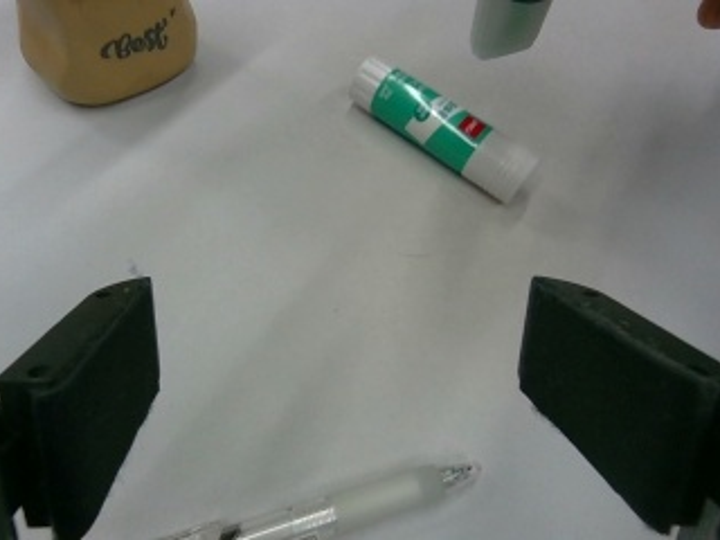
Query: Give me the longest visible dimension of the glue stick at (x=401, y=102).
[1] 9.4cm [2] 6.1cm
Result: [1]
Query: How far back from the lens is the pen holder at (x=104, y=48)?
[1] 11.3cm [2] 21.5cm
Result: [2]
